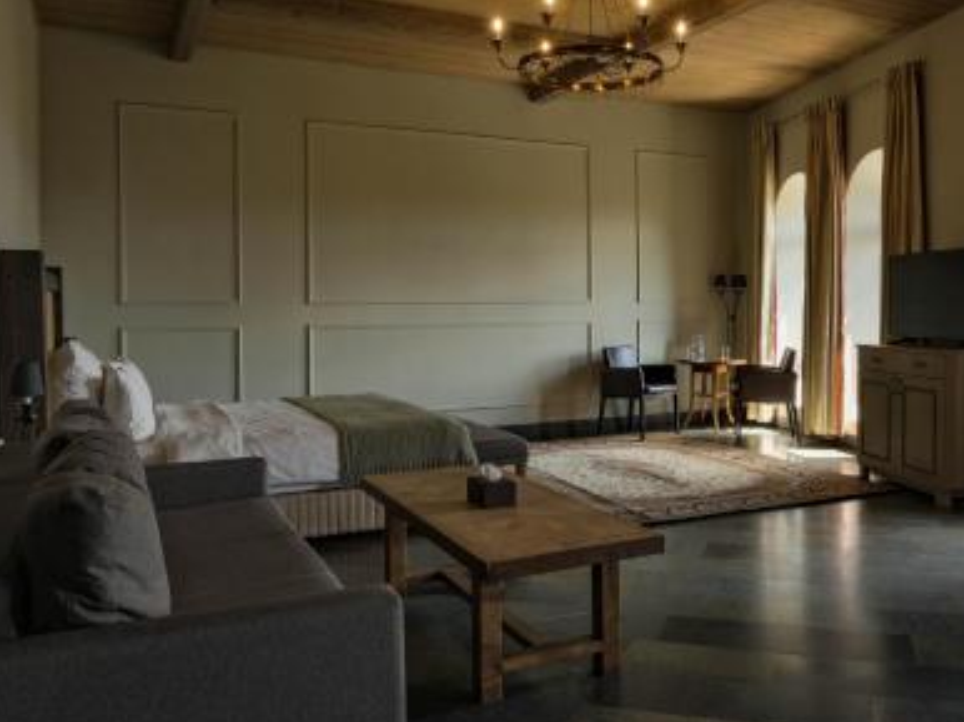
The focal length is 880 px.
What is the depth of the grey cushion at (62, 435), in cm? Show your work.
Edge pixels: (33, 458), (105, 412)
Actual size ≈ 26.4 cm
Apparent size = sqrt((105 - 33)^2 + (458 - 412)^2) = 85 px
Depth = focal length * actual size / apparent size = 880 * 26.4 / 85 = 273.3 cm
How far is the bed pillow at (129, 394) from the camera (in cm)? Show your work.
Edge pixels: (120, 357), (137, 442)
Actual size ≈ 36.5 cm
Apparent size = sqrt((137 - 120)^2 + (442 - 357)^2) = 87 px
Depth = focal length * actual size / apparent size = 880 * 36.5 / 87 = 369.2 cm
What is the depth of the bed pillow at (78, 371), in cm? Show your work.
Edge pixels: (78, 339), (48, 413)
Actual size ≈ 34.1 cm
Apparent size = sqrt((78 - 48)^2 + (413 - 339)^2) = 80 px
Depth = focal length * actual size / apparent size = 880 * 34.1 / 80 = 375.1 cm
